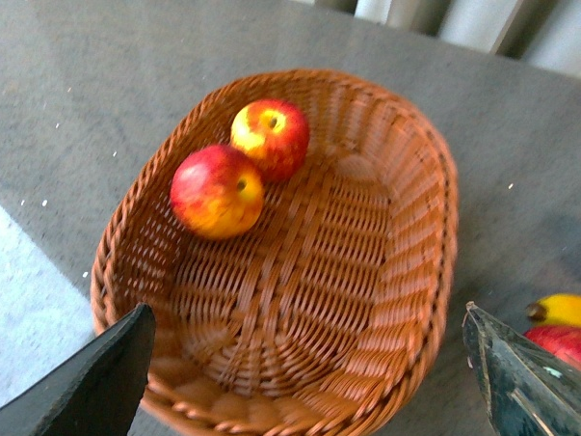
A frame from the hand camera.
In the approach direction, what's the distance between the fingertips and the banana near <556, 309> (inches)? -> 5.5 inches.
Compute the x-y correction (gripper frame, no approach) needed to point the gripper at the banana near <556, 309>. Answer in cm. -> It's 20.2 centimeters right and 11.8 centimeters down.
